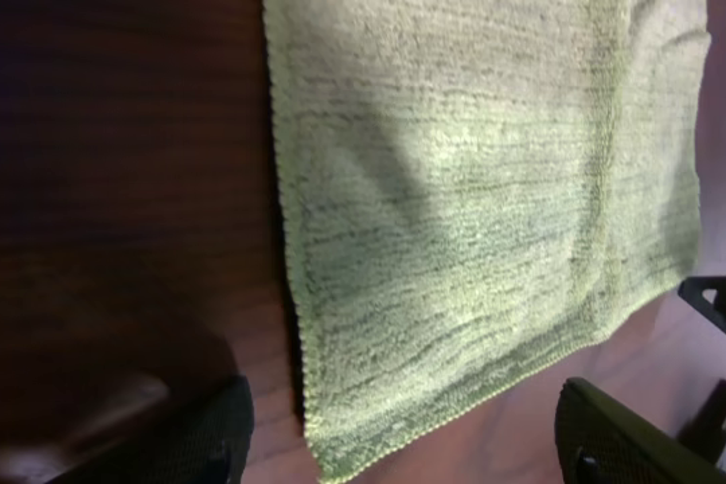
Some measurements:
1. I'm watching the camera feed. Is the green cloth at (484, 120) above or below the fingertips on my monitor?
In the picture, the green cloth at (484, 120) is above the fingertips.
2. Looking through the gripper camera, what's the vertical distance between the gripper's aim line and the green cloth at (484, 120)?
To line the gripper up with the green cloth at (484, 120) in its own frame, it must move 0.045 metres up.
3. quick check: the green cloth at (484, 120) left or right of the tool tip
Measured against the claw, the green cloth at (484, 120) lies right.
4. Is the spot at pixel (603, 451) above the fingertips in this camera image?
No.
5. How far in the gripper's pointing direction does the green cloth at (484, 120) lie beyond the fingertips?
The axial distance from the jaws to the green cloth at (484, 120) is 0.076 metres.
